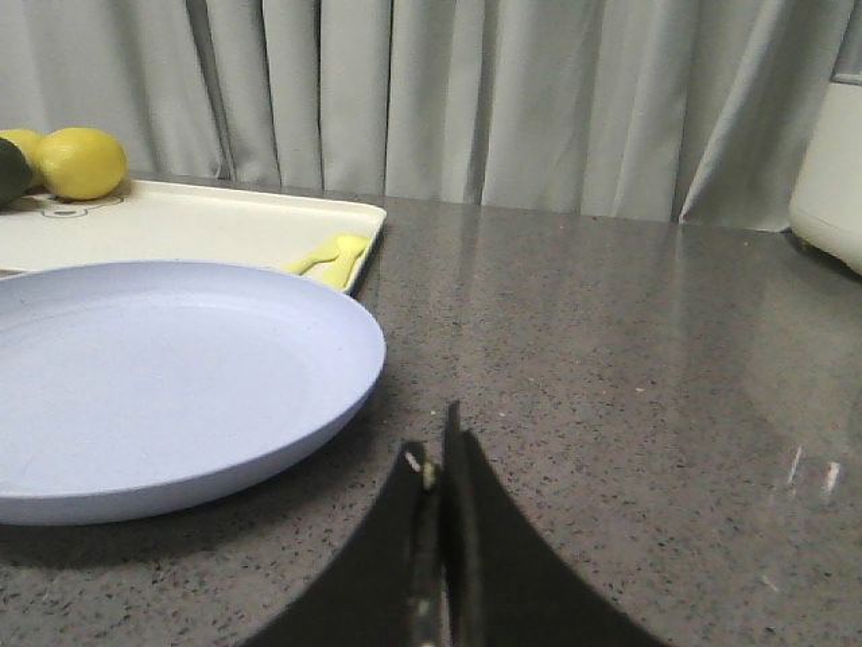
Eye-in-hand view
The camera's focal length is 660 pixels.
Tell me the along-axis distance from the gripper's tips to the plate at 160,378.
20.2 cm
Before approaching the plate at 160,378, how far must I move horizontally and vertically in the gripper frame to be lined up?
Left: 13.8 cm; down: 7.9 cm
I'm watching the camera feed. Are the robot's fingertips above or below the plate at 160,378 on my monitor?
Below
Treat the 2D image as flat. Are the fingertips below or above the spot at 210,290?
Below
